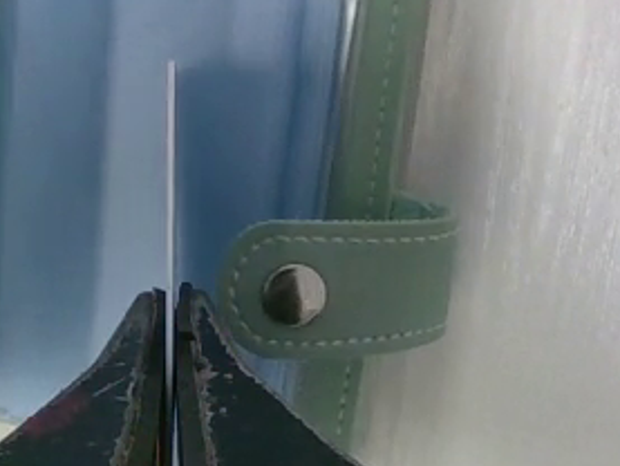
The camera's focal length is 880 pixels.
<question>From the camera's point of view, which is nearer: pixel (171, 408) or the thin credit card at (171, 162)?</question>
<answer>Looks like pixel (171, 408).</answer>
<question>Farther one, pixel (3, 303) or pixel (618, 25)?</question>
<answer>Pixel (3, 303) sits farther back.</answer>
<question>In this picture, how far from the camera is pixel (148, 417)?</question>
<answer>It's 9.1 cm away.</answer>
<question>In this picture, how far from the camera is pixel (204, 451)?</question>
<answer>Estimated at 8.3 cm.</answer>
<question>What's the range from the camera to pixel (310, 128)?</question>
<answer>Roughly 15.1 cm.</answer>
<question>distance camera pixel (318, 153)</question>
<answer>Estimated at 15.2 cm.</answer>
